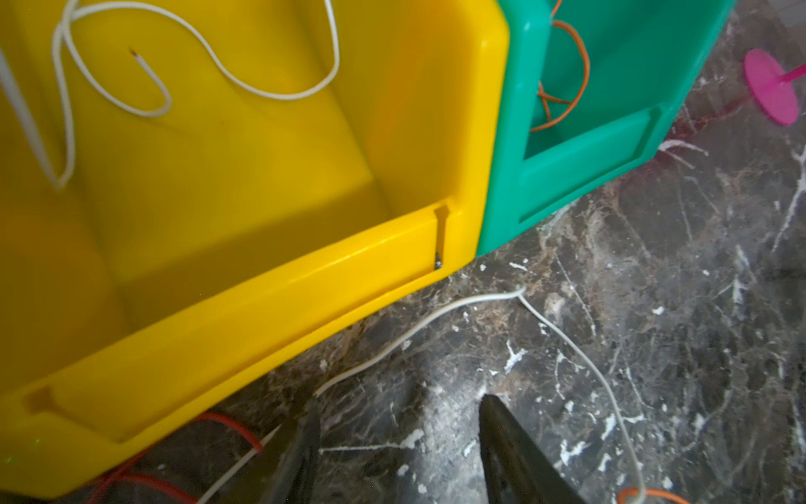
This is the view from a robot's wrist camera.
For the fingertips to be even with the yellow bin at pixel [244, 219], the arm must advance 4 cm.
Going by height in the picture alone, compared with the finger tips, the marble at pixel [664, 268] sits higher.
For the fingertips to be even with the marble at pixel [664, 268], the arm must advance 9 cm.
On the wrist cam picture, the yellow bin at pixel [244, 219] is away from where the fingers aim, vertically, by 5 cm up.
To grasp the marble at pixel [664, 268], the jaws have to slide right.
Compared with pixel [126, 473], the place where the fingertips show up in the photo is higher.
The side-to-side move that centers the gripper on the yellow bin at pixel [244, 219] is 6 cm to the left.
